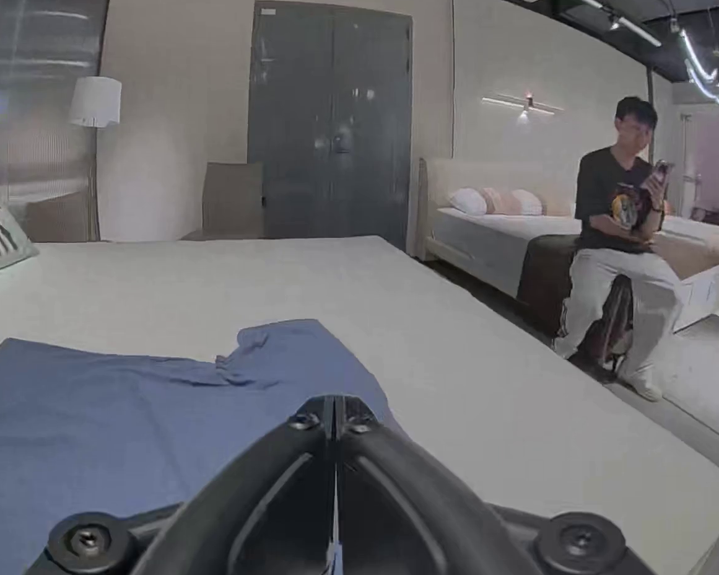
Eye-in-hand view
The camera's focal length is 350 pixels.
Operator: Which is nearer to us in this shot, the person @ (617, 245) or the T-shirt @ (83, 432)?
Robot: The T-shirt
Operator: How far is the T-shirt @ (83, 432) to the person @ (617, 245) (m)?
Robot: 1.76 m
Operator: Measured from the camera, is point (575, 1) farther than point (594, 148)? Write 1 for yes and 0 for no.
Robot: 0
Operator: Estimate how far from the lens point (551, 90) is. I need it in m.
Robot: 3.13 m
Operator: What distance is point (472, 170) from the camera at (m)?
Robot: 2.98 m
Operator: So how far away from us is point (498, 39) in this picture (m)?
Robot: 2.82 m
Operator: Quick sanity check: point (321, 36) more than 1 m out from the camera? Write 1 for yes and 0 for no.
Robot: 1
